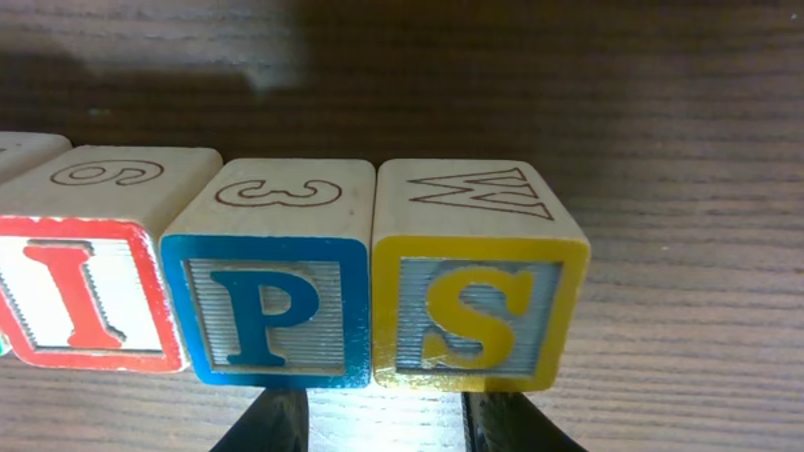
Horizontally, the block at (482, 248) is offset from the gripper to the right.
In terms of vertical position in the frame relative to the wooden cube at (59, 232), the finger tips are further down.
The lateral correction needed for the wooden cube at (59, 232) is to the left.
